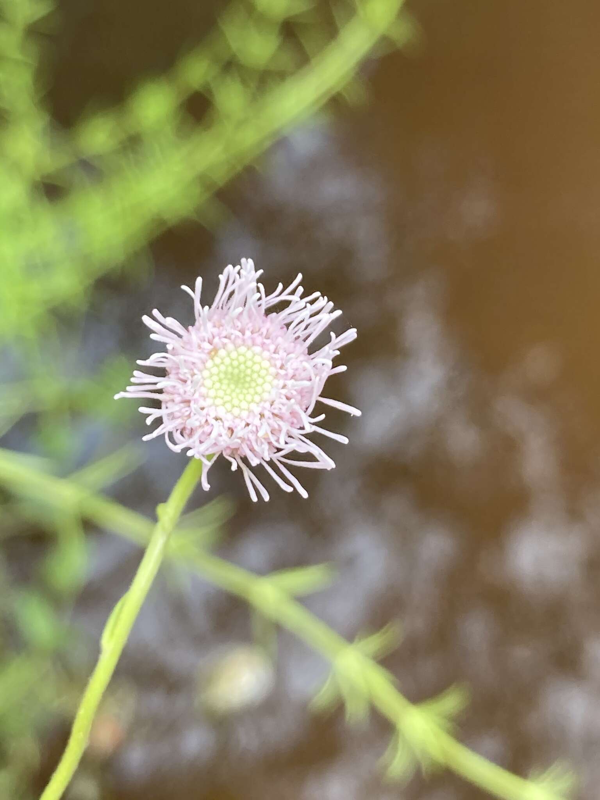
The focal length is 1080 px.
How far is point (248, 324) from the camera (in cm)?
6.9
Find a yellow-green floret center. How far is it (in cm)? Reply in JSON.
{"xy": [238, 378], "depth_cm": 6.9}
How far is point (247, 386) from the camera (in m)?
0.069
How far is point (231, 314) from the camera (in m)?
0.068
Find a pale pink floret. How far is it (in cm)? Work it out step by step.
Position in the image: (278, 374)
Opposite edges: (252, 498), (261, 270)
Span in pixels = sqrt((261 - 252)^2 + (498 - 270)^2) = 228 px
Actual span ≈ 1.4 cm
Depth = focal length * actual span / span in pixels = 1080 * 1.4 / 228 = 6.6 cm
